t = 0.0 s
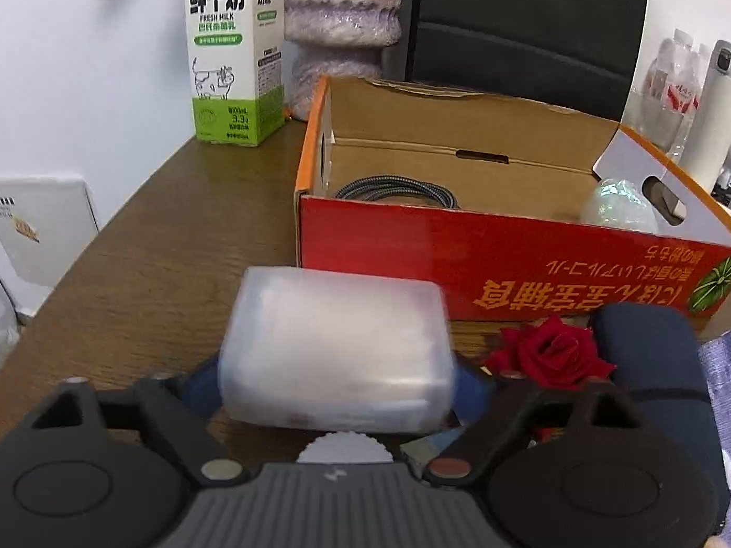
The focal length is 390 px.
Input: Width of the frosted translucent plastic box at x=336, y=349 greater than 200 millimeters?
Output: no
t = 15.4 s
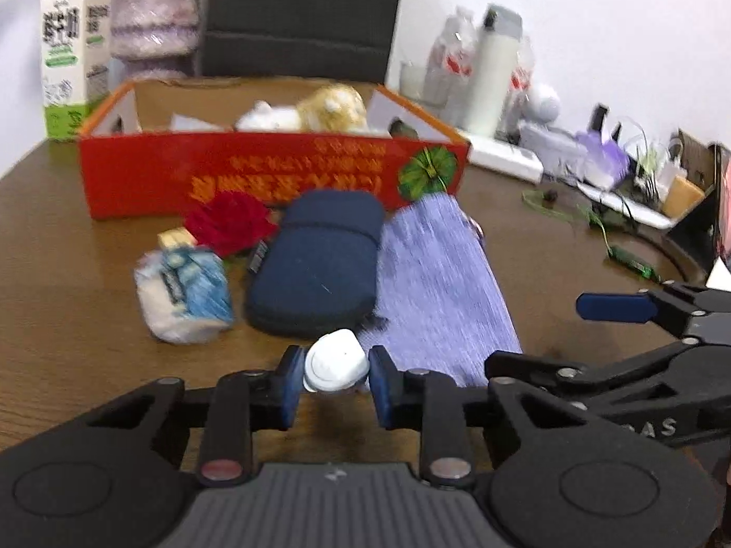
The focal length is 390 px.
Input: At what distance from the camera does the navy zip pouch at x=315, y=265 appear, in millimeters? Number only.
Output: 215
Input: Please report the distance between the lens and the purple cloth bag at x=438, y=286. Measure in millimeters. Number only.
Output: 240
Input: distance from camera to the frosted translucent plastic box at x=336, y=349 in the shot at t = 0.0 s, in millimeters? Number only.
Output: 133
